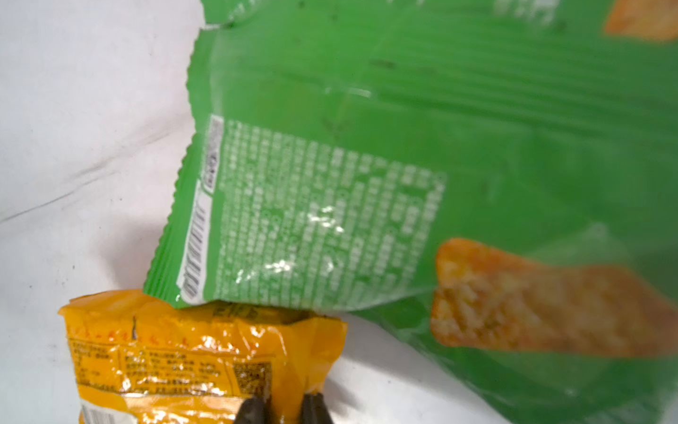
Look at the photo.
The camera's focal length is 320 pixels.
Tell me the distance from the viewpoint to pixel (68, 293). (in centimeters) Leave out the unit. 13.0
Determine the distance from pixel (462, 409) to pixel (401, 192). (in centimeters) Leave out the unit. 7.5
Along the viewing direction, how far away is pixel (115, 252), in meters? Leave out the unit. 0.122
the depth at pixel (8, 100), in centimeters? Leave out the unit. 13.1
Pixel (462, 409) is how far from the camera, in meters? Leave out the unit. 0.100
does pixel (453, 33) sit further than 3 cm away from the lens Yes
